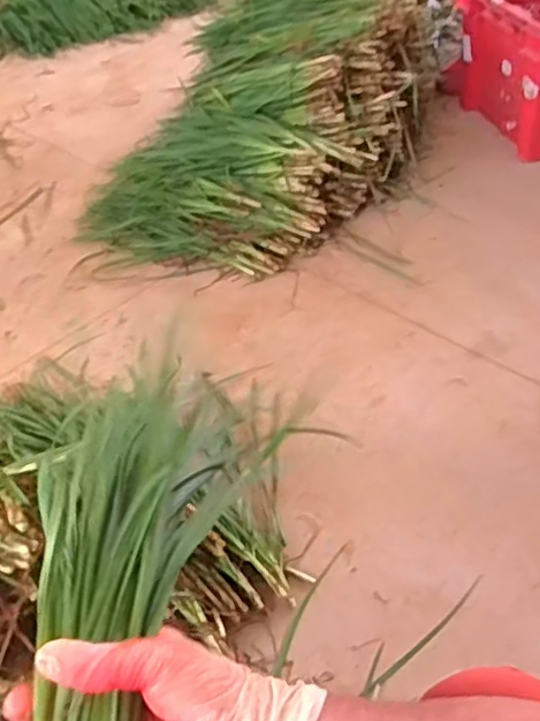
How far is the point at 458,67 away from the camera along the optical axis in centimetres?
199.6

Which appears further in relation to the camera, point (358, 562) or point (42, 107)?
point (42, 107)

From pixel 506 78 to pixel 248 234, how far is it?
31.50 inches

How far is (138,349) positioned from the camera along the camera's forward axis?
1.373 meters

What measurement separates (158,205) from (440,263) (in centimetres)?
63.6

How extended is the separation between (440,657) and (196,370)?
2.208 ft

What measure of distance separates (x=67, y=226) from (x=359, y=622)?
117.1 centimetres

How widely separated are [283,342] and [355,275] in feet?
0.717

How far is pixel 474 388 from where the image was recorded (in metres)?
1.190

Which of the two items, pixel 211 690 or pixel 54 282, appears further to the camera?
pixel 54 282

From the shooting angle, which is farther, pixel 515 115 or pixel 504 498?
pixel 515 115

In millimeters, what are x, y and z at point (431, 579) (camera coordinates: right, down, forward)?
(229, 311, 950)

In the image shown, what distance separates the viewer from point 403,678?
0.840 meters

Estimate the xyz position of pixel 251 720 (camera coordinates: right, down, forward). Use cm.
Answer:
(-1.1, 20.2, 37.3)

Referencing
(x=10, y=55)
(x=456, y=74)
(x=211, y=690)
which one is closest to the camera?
(x=211, y=690)

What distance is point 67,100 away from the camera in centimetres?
220.3

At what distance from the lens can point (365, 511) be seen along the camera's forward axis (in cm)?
105.0

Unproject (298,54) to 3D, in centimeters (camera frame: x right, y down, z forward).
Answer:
(7.1, -68.6, 171.0)

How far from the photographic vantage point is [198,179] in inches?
64.26

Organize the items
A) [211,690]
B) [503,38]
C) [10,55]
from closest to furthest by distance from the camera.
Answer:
1. [211,690]
2. [503,38]
3. [10,55]

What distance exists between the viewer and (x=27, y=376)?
4.318ft

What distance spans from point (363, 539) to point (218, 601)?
23.7 cm

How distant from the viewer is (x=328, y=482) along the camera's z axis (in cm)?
109.0
